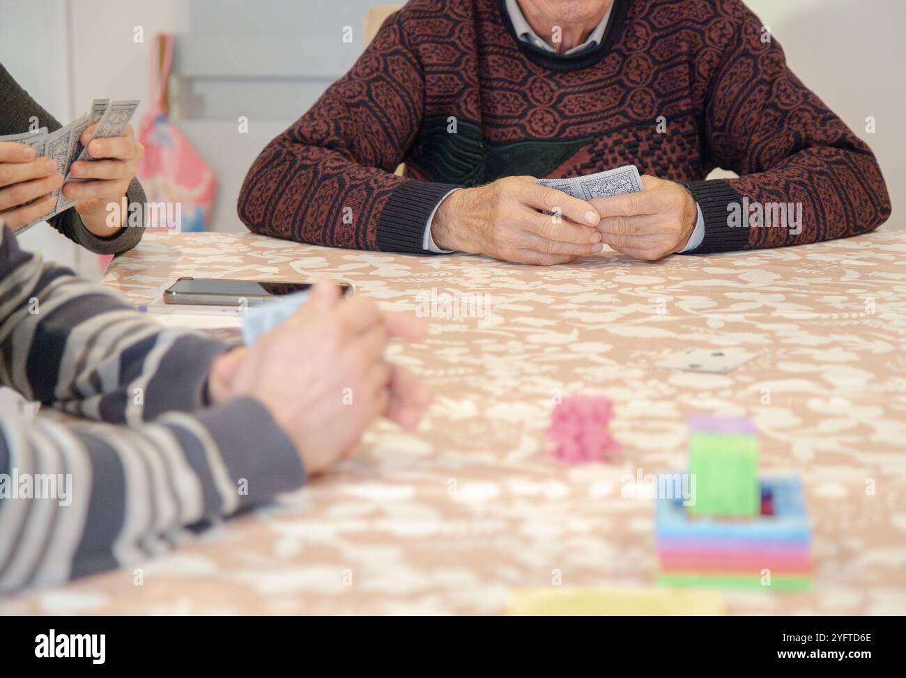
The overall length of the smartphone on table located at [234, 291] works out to 0.17 m.
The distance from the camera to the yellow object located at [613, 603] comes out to 0.82 m.
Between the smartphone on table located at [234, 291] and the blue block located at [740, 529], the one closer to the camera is the blue block.
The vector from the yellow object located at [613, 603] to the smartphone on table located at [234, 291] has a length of 0.66 m.
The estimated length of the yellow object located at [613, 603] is 0.12 m.
